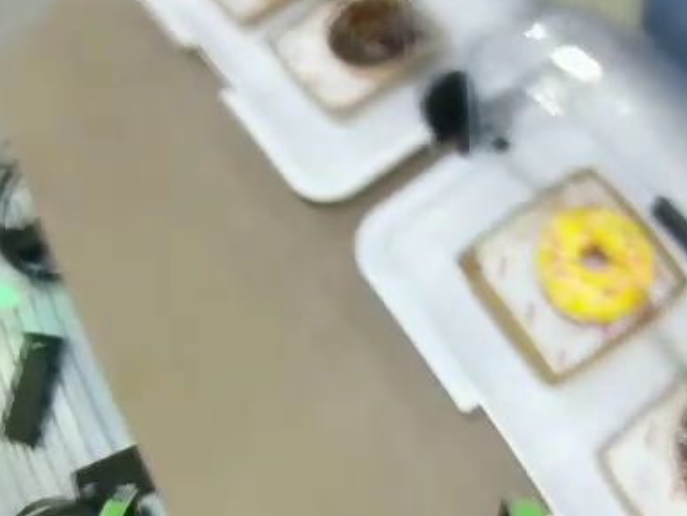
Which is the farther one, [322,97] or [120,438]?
[120,438]

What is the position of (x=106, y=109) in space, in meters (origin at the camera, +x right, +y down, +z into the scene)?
(-0.275, -0.180, 0.714)

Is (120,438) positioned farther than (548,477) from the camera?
Yes

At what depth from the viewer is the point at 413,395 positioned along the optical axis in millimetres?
504

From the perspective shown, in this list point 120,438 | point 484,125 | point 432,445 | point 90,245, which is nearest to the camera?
point 432,445

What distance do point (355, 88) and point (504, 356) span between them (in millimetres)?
295

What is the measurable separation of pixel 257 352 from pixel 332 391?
7.7 centimetres

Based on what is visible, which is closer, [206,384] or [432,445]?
[432,445]

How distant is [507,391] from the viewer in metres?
0.475

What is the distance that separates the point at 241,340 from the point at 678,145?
1.393 feet

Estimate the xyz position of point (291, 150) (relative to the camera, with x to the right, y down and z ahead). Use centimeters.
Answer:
(-4.8, -10.2, 60.6)

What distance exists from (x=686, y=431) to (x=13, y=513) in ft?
2.455

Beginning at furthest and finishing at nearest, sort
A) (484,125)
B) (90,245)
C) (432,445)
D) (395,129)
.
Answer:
1. (90,245)
2. (395,129)
3. (484,125)
4. (432,445)

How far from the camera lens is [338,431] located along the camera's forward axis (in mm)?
506

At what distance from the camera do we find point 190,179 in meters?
0.640

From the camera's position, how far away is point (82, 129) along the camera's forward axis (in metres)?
0.712

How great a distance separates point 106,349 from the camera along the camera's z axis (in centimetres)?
58.8

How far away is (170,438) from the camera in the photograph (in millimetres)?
537

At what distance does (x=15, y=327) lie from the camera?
0.797m

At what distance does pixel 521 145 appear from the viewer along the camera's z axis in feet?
1.784

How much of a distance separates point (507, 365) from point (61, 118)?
590 millimetres

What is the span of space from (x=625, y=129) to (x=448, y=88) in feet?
0.546

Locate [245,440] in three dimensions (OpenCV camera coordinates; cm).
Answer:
(-8.1, 15.2, 52.1)
